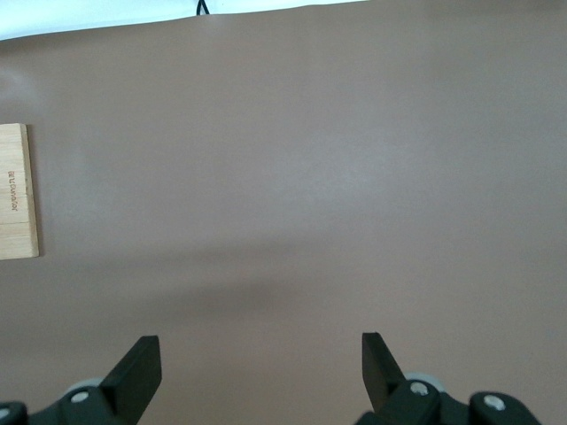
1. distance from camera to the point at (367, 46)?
About 0.600 metres
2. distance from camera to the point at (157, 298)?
About 0.617 metres
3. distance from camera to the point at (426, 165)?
About 0.600 metres
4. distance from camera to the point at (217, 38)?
About 0.608 metres
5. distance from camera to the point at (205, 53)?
About 0.609 metres
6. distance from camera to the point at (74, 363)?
About 0.622 metres
